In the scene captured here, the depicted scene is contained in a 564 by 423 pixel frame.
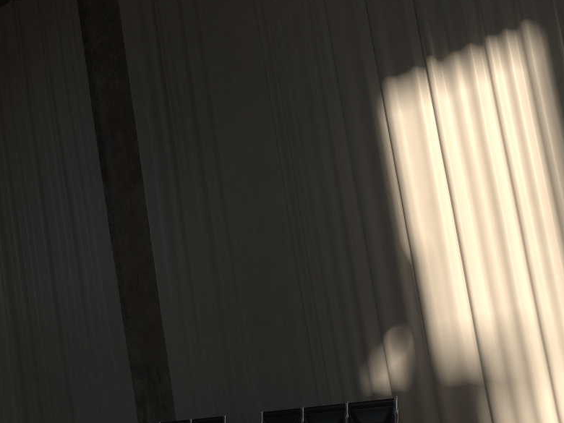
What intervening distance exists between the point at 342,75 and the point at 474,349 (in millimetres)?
3645

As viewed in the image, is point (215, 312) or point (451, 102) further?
point (215, 312)

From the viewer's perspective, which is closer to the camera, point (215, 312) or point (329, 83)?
point (329, 83)

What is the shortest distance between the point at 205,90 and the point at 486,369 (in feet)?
17.8

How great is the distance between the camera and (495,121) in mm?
6997

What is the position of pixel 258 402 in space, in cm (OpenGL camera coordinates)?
(-32, -258, -839)

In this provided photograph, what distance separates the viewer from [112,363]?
398 inches

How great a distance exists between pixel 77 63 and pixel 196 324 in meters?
5.05

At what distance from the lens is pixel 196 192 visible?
9398mm

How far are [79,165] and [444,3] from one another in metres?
6.45

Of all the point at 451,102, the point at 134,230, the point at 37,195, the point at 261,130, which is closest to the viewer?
the point at 451,102

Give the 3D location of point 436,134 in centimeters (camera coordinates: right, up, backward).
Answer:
(174, 86, -735)

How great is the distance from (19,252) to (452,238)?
8.21 metres

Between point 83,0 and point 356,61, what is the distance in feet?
18.7

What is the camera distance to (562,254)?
6.41m

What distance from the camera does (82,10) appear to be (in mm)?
11411

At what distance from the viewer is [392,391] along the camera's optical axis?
722cm

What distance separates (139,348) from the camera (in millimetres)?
9992

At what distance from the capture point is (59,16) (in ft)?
37.7

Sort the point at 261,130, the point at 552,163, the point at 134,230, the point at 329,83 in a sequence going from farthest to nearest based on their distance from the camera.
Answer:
the point at 134,230 > the point at 261,130 > the point at 329,83 > the point at 552,163

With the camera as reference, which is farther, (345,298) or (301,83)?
(301,83)

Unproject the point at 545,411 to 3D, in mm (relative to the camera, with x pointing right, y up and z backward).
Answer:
(2705, -2036, -6265)

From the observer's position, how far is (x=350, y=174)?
26.1 feet
